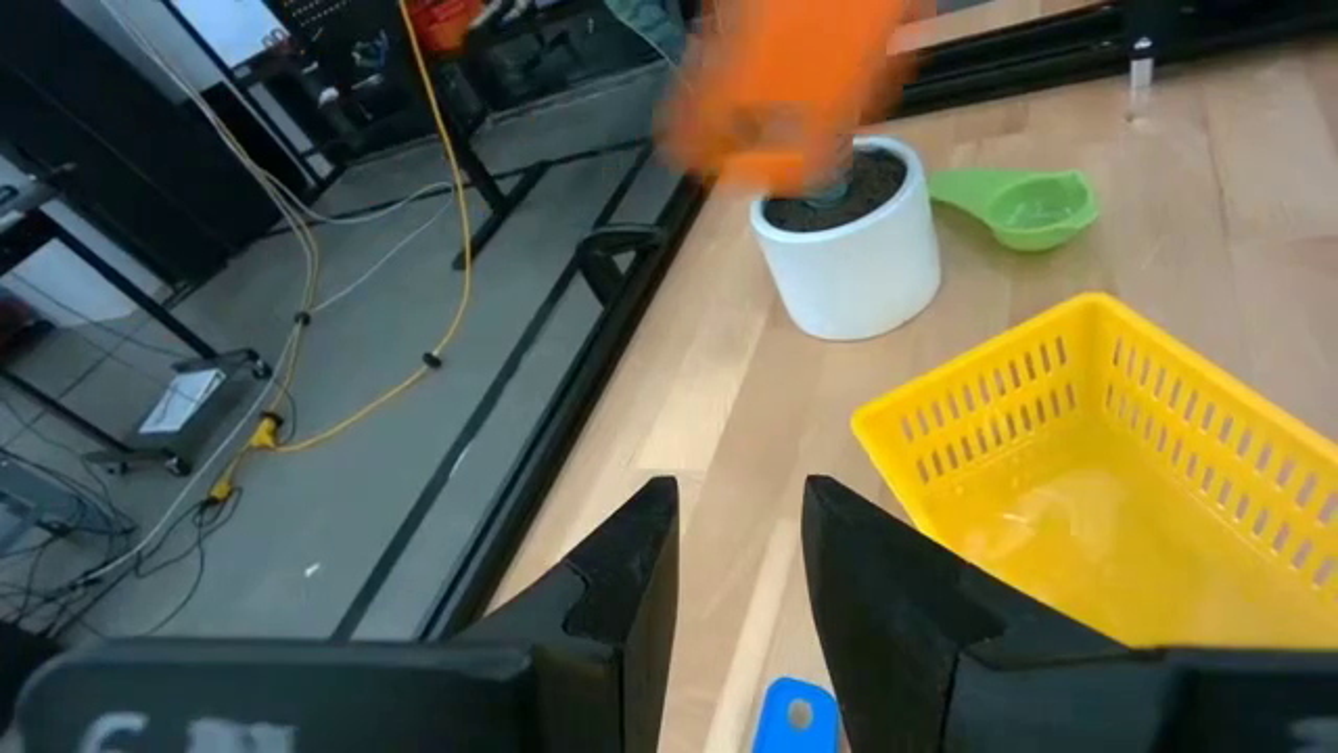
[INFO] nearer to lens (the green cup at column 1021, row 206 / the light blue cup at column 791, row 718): The light blue cup.
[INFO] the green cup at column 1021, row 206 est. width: 7 centimeters.
